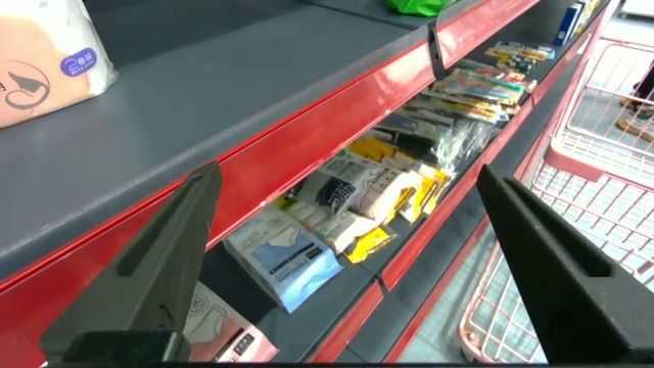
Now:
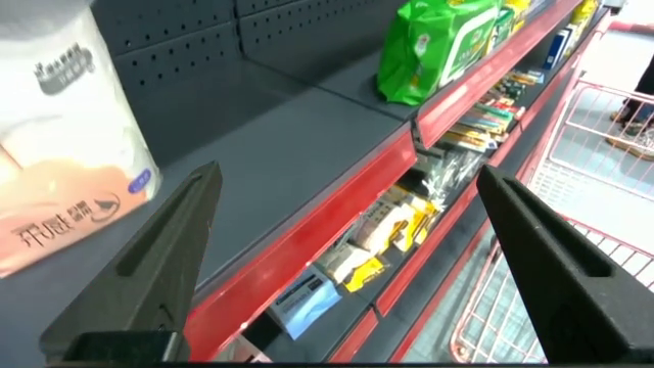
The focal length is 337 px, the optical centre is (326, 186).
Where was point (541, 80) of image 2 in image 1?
[551, 56]
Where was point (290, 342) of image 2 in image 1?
[286, 316]
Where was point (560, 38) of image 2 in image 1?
[573, 11]
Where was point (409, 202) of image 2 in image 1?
[416, 170]
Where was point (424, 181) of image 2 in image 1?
[432, 149]
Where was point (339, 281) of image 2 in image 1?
[340, 251]
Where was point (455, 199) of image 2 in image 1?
[465, 170]
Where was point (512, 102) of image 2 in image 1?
[522, 77]
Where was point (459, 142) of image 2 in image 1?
[468, 113]
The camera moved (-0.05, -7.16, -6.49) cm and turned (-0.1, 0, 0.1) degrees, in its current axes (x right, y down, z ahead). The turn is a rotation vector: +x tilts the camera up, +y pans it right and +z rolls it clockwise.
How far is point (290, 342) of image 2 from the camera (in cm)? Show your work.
Match in image 1: (286, 316)
Lens distortion: small
With the camera's turn undone = (286, 316) rotated by (0.1, 0, -0.1) degrees = (286, 315)
Parallax in y = 315 − 342 = -27 px
Pixels from centre = 315 − 186 = 129 px
Depth = (focal length × move down − pixels from centre × move ahead) ÷ parallax = (337 × (-7.16) − 129 × (-6.49)) ÷ (-27) = (-2412.92 − (-837.21)) ÷ (-27) = -1575.71 ÷ (-27) = 58.4 cm
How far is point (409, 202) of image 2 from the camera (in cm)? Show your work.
Match in image 1: (416, 170)
Lens distortion: small
With the camera's turn undone = (416, 170) rotated by (0.1, 0, -0.1) degrees = (416, 169)
Parallax in y = 169 − 202 = -33 px
Pixels from centre = 169 − 186 = -17 px
Depth = (focal length × move down − pixels from centre × move ahead) ÷ parallax = (337 × (-7.16) − (-17) × (-6.49)) ÷ (-33) = (-2412.92 − 110.33) ÷ (-33) = -2523.25 ÷ (-33) = 76.5 cm
